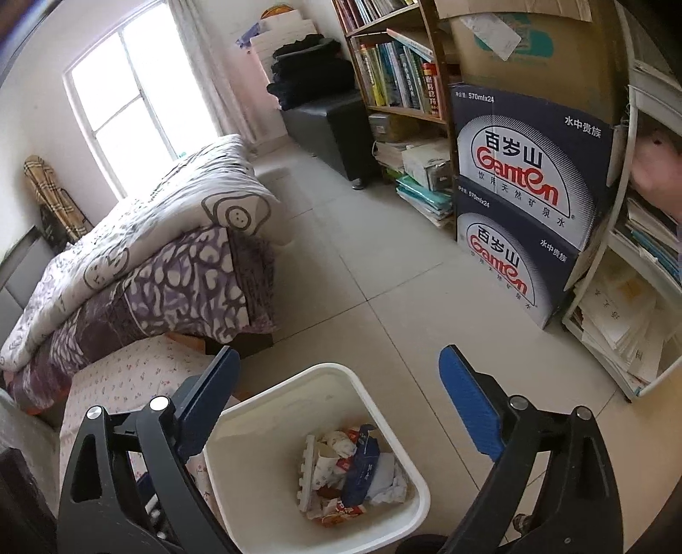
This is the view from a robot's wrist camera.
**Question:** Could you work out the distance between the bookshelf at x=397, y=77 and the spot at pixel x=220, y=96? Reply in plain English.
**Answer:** I get 1736 mm.

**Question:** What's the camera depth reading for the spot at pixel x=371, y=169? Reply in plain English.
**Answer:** Looks like 1037 mm.

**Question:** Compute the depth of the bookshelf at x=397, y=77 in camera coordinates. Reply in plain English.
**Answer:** I'd say 631 mm.

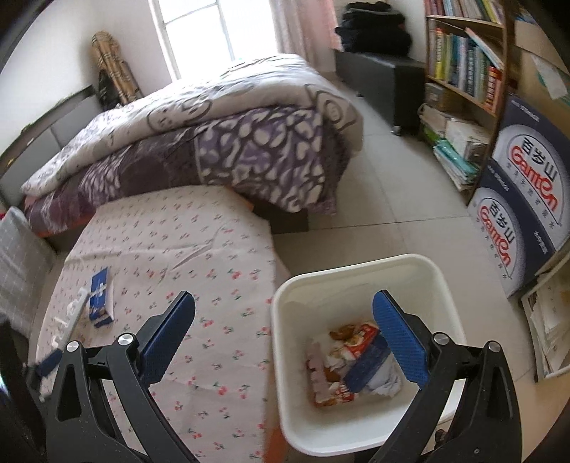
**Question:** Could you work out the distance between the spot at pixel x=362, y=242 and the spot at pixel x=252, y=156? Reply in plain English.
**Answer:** I get 377 mm.

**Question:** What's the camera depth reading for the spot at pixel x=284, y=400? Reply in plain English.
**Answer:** Looks like 176 mm.

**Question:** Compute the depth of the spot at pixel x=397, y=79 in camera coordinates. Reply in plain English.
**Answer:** I'd say 690 mm.

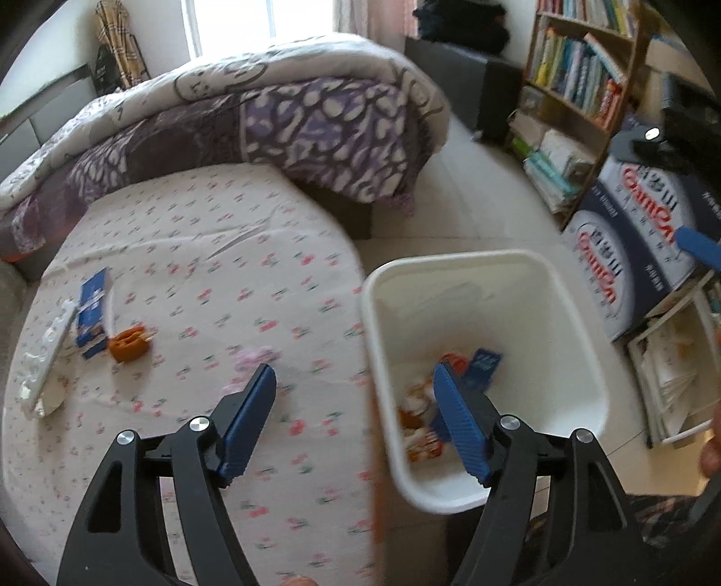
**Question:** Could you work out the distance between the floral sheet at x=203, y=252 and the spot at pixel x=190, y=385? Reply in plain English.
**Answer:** I get 145 mm.

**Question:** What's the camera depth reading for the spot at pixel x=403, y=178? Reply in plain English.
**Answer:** Looks like 420 mm.

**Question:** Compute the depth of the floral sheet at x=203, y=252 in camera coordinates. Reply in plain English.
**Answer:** I'd say 267 mm.

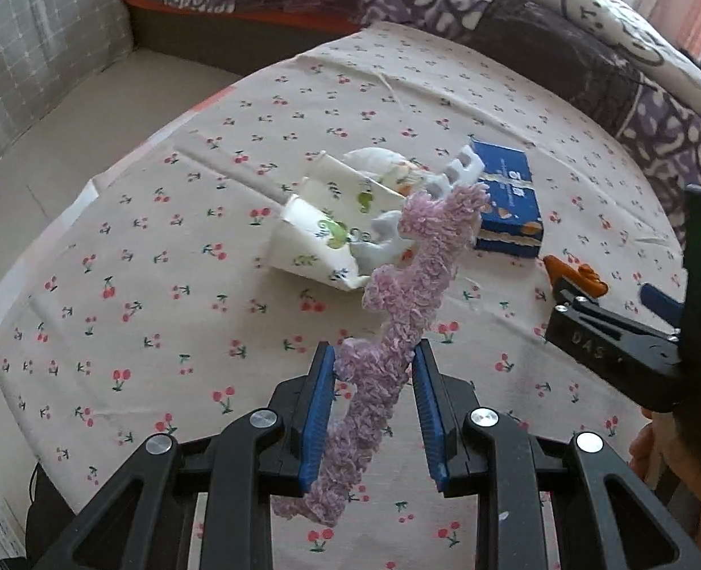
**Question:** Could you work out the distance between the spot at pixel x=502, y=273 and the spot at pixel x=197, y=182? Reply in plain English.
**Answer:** I get 247 mm.

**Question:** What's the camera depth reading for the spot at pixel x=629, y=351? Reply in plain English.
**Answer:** Looks like 119 mm.

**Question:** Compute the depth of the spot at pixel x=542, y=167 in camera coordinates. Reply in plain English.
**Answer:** I'd say 291 mm.

